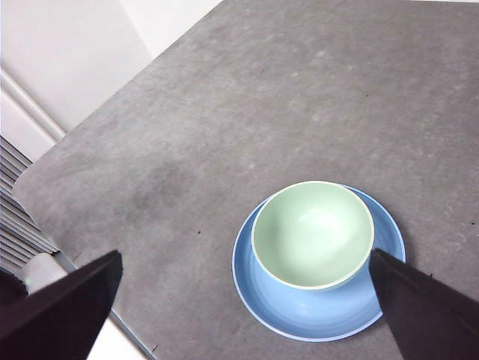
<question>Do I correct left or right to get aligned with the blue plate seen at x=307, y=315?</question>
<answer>Right.</answer>
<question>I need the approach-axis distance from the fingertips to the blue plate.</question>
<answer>About 0.193 meters.</answer>
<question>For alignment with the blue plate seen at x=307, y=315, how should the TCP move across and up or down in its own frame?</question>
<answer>0.068 meters to the right / 0.206 meters down.</answer>
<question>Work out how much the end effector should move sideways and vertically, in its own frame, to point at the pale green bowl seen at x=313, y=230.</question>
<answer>0.086 meters to the right / 0.144 meters down.</answer>
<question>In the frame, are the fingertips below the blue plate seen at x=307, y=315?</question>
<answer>No.</answer>
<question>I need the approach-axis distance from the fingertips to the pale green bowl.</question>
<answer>About 0.272 meters.</answer>
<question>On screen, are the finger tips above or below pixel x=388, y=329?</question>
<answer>Above.</answer>
